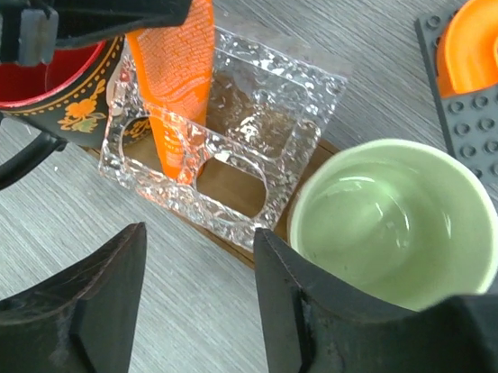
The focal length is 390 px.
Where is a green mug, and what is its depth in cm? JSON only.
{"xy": [394, 222], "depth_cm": 24.7}
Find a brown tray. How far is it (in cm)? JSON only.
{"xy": [240, 193], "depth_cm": 19.5}
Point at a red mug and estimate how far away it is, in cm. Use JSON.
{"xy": [49, 95], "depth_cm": 17.7}
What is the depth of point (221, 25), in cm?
17.2
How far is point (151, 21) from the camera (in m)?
0.127
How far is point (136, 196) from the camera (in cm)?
30.9
